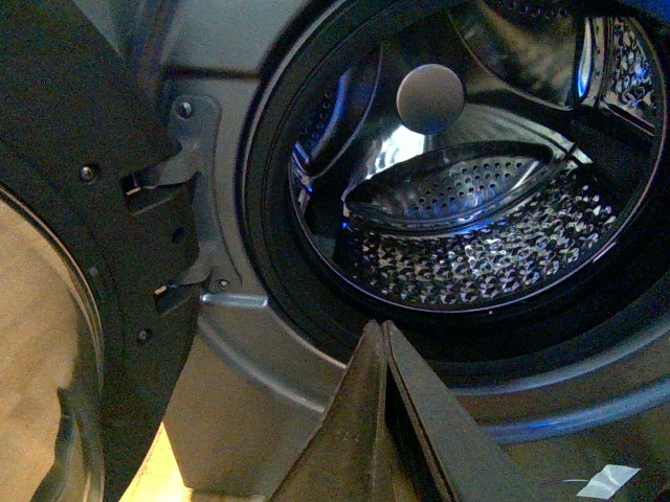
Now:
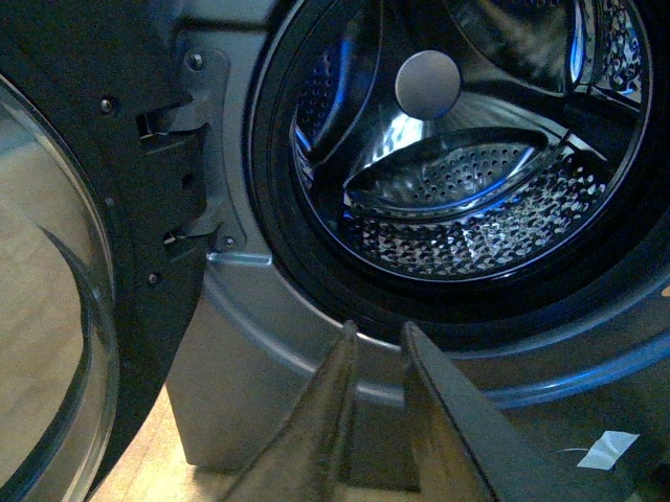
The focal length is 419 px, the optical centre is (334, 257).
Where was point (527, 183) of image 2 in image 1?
[530, 197]
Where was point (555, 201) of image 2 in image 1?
[559, 219]
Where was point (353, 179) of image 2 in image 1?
[352, 190]
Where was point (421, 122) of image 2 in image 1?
[422, 136]
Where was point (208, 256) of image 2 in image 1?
[202, 298]
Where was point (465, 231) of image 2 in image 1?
[466, 246]
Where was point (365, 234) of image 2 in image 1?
[365, 248]
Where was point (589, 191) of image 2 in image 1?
[595, 212]
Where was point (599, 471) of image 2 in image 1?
[597, 499]
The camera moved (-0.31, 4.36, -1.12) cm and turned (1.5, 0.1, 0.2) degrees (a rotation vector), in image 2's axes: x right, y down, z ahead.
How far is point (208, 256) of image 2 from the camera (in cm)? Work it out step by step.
Same point in image 1: (202, 298)
Lens distortion: small
With the camera's turn undone = (202, 298) rotated by (-1.5, -0.1, -0.2) degrees = (201, 310)
Disparity in y = 310 - 256 = 54 px
Pixels from centre = 310 - 257 = 53 px
Depth = (focal length * move down - pixels from centre * move ahead) / disparity = (419 * 4.36 - 53 * (-1.12)) / 54 = (1826.84 - (-59.36)) / 54 = 1886.2 / 54 = 34.9 cm
